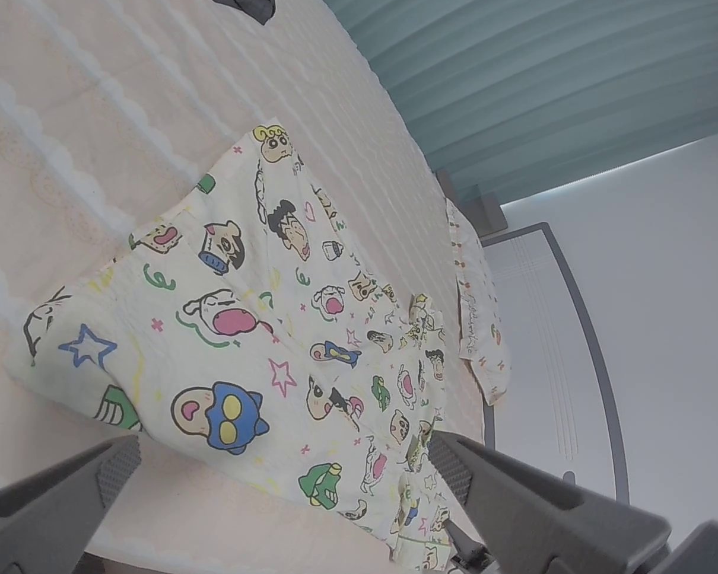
Question: By how much does the camera's distance to the spot at pixel [485, 405] exceed its distance to the spot at pixel [221, 471]?
Answer: 937 mm

Question: How far from the camera would you say the spot at pixel [153, 119] is?
Answer: 179 mm

Question: the depth at the spot at pixel [402, 434]?
Answer: 383 mm

